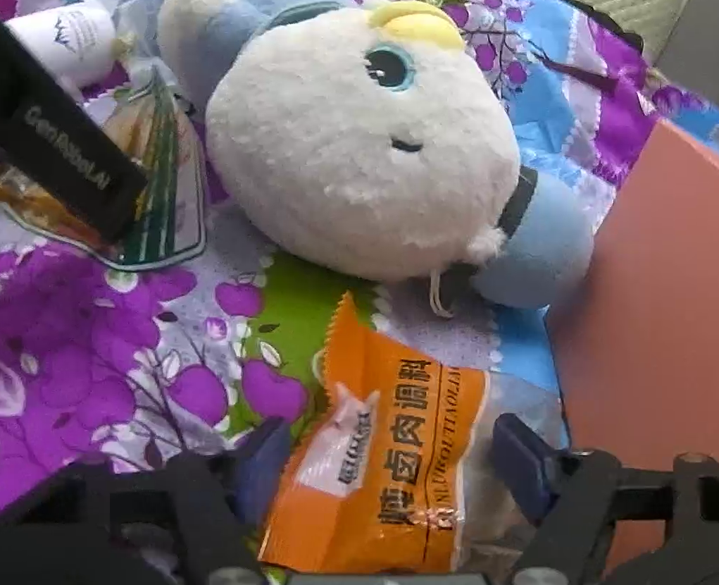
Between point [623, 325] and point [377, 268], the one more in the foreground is point [623, 325].
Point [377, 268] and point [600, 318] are 0.10 meters apart.
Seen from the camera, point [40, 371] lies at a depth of 0.14 meters.
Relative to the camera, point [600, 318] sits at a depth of 0.21 meters.
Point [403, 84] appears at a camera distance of 0.19 meters.
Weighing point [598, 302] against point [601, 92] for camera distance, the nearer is point [598, 302].
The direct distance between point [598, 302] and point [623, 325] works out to 0.03 meters.
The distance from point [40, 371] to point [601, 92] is 0.54 meters.
